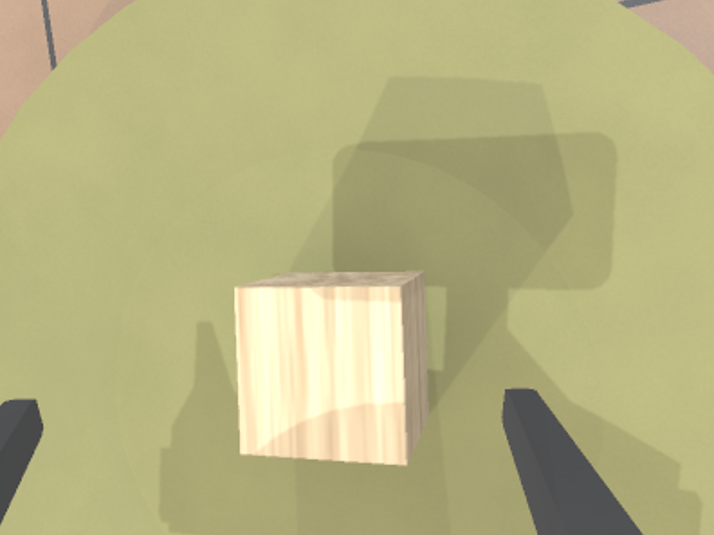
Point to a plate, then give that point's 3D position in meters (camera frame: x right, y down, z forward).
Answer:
(530, 258), at (0.045, -0.003, 0.180)

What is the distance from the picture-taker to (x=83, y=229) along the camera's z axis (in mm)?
202

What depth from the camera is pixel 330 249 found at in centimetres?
19.2

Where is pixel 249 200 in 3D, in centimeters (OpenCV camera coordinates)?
(-3.1, -1.9, 19.6)

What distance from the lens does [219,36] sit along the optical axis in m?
0.182

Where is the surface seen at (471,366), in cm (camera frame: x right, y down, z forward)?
(3.0, 2.6, 18.6)

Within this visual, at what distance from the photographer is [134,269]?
206mm

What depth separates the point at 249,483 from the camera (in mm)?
203

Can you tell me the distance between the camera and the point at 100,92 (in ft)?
0.622

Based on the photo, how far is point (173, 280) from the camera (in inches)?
8.01

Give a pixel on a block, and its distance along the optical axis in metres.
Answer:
(332, 366), 0.153 metres

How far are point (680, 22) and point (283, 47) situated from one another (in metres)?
0.101

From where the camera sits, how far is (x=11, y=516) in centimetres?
20.8

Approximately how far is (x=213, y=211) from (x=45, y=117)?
5.6 centimetres
